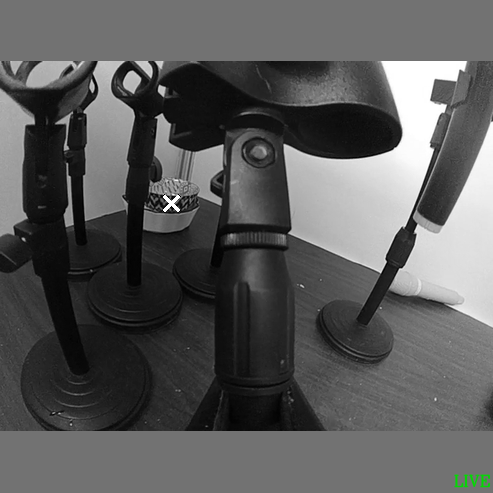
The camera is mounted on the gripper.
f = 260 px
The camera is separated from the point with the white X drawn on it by 415 mm.
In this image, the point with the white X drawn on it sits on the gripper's left.
